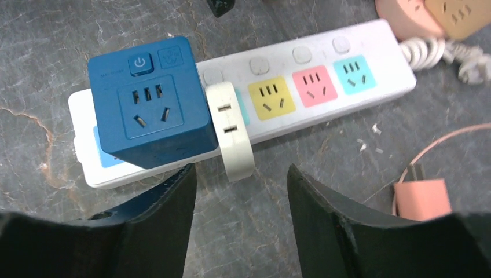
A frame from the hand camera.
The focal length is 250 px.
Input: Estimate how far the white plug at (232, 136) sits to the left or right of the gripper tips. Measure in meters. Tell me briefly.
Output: Estimate: 0.005 metres left.
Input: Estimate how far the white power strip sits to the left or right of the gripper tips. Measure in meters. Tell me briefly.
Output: Estimate: 0.058 metres right.
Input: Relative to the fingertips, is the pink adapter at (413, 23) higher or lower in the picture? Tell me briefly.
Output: In the picture, the pink adapter at (413, 23) appears higher than the fingertips.
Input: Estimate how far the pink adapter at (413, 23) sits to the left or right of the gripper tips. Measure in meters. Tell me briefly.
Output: Estimate: 0.176 metres right.
